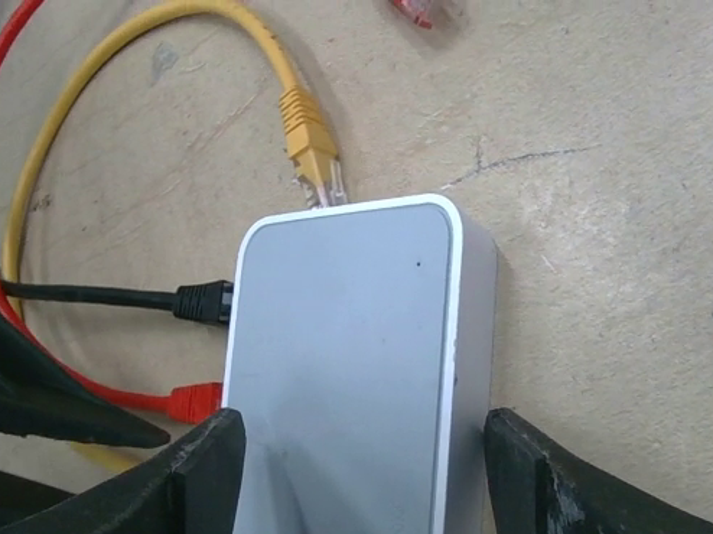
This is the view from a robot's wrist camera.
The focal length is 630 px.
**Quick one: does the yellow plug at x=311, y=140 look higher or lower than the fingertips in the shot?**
higher

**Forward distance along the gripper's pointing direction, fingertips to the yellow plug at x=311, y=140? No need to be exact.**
3 inches

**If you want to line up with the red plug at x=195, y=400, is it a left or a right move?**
left

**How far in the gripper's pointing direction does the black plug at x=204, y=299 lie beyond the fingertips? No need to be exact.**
3 inches

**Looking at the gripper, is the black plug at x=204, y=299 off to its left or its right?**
left

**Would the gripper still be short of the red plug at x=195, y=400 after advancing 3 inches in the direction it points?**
no

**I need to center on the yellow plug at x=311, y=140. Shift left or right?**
left

